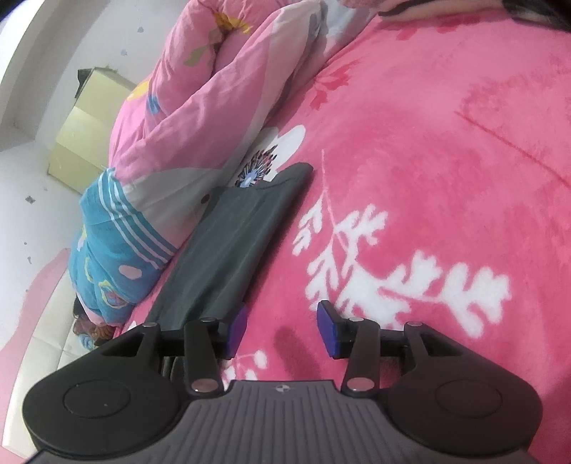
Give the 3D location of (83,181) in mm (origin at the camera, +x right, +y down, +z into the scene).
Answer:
(-1732, -543, 1789)

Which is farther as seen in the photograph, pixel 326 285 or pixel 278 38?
pixel 278 38

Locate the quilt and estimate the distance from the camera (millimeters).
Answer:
(199,117), 369 millimeters

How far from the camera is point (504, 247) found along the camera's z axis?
0.275 feet

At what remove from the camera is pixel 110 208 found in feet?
1.399

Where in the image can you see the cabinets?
(89,131)

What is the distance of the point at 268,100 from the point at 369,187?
1.025ft

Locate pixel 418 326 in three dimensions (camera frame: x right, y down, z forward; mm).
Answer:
(49, 30, 85)

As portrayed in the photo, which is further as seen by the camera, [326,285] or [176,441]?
[326,285]

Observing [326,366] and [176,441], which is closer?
[176,441]

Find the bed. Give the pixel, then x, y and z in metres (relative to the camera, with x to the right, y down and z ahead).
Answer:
(445, 160), at (0.094, -0.048, 0.130)

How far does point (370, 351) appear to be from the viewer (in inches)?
2.87

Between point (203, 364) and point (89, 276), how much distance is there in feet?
3.198

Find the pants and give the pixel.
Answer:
[235, 243]

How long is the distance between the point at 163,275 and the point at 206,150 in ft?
1.056

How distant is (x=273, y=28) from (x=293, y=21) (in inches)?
1.95

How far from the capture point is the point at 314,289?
16.8 centimetres

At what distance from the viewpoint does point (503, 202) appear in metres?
0.091

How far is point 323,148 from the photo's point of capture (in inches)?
10.37

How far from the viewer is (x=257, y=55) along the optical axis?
0.355 m

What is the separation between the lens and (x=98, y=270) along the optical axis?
0.642 metres
